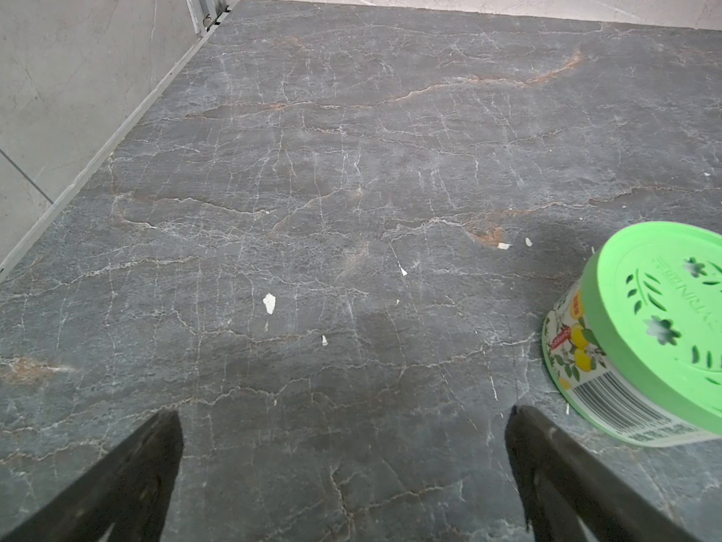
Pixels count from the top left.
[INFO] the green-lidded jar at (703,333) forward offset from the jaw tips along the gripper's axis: 2 cm
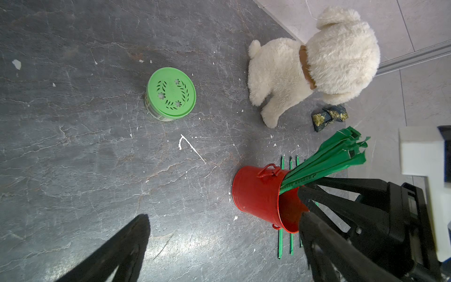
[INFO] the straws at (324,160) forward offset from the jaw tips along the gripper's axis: 10 cm
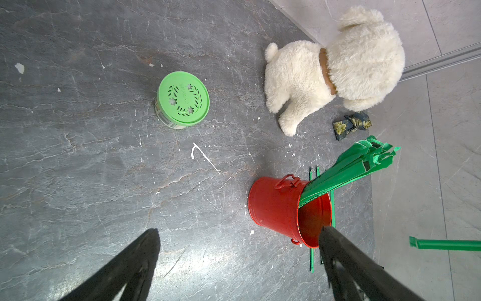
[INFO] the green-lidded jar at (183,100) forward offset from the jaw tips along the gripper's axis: 16 cm
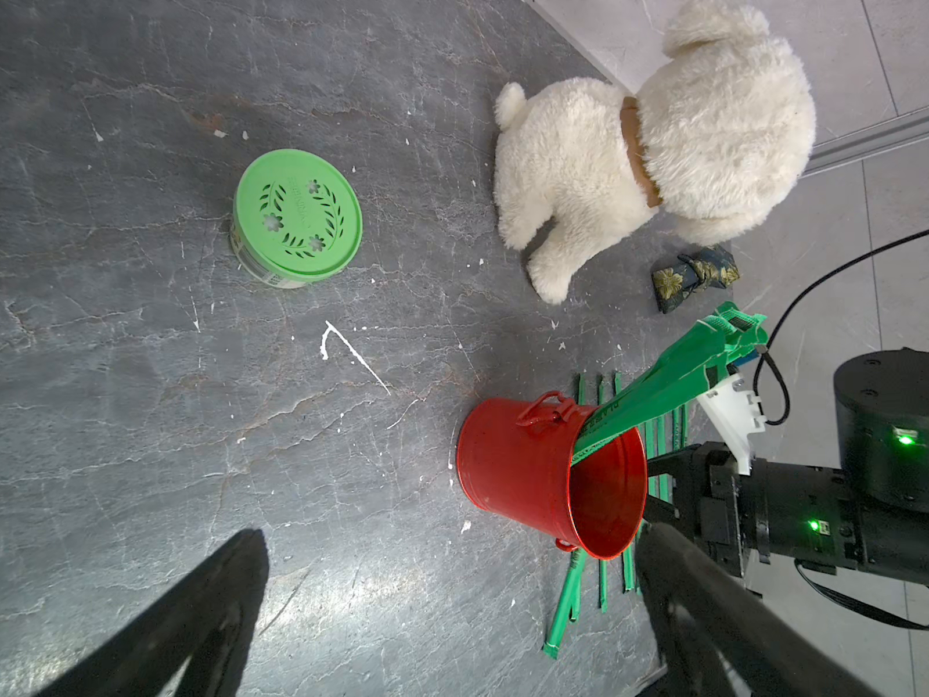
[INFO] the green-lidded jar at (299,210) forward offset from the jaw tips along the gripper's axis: 16 cm
